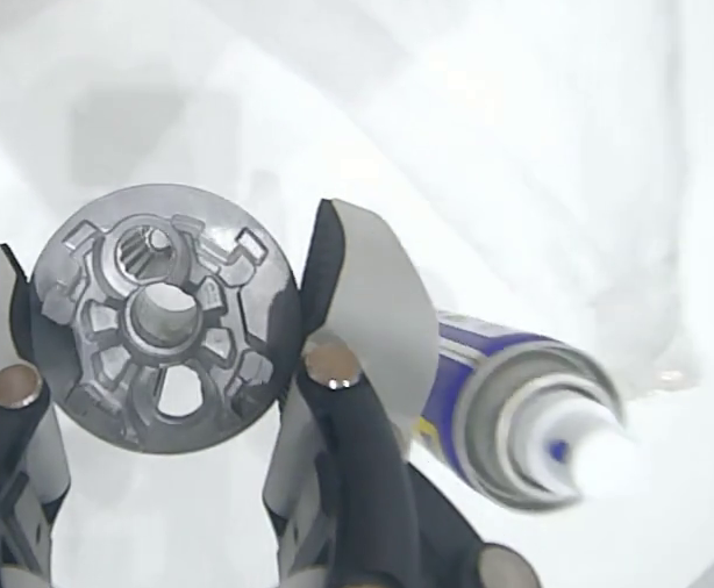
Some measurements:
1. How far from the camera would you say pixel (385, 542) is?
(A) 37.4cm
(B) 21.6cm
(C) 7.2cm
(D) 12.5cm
C
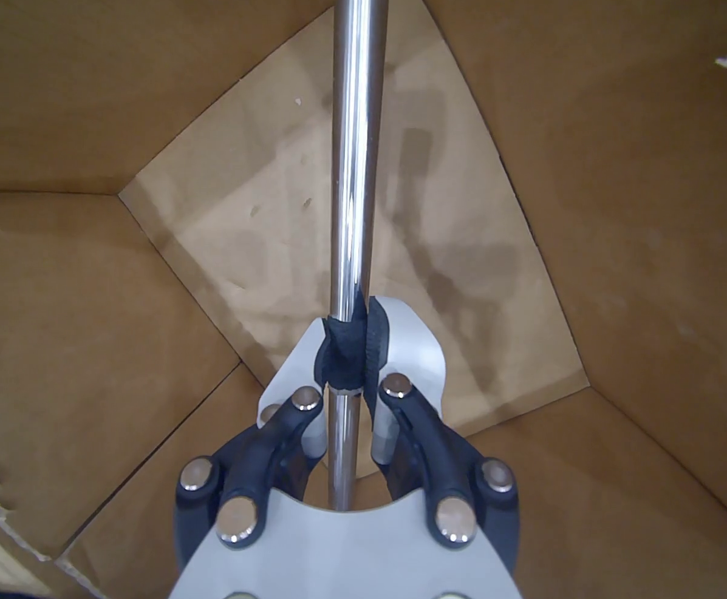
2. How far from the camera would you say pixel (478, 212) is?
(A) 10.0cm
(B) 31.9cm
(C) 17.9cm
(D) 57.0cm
C
